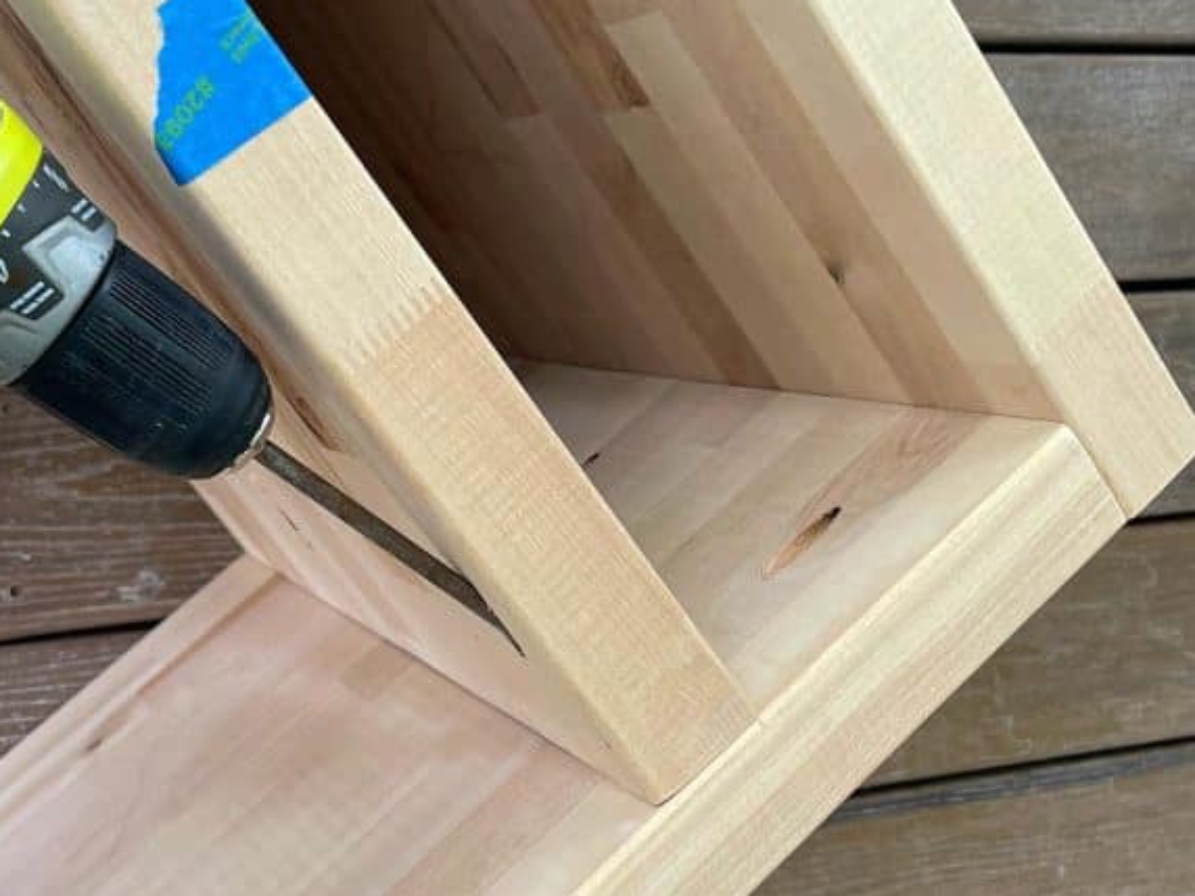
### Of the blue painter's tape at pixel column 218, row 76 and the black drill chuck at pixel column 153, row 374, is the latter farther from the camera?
Yes

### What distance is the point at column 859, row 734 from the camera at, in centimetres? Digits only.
63.2

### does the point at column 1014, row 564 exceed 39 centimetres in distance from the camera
Yes

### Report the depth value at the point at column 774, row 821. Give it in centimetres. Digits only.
62.7

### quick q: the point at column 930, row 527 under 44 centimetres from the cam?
No

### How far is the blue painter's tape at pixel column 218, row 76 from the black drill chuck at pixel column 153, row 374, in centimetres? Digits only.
12.7

